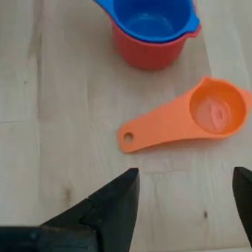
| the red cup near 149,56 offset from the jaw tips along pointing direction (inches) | 6.1 |
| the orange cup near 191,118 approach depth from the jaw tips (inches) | 4.9 |
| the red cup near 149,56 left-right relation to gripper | left |
